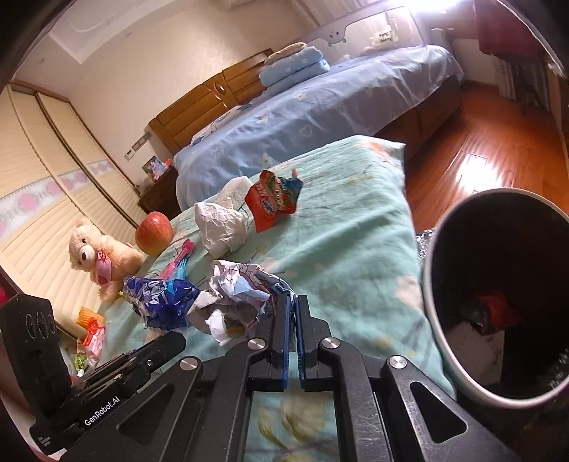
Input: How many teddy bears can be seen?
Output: One
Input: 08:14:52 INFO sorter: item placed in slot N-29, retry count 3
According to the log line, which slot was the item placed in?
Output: The item was placed in slot N-29.
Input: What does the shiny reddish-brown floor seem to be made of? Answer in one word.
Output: Wood
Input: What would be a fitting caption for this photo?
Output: A robot gripper reaches over crumpled wrappers on a cloth-covered surface in a bedroom, beside a dark round bin.
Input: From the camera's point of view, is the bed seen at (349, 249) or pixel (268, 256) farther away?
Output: pixel (268, 256)
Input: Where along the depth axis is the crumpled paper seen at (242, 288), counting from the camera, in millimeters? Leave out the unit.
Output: 126
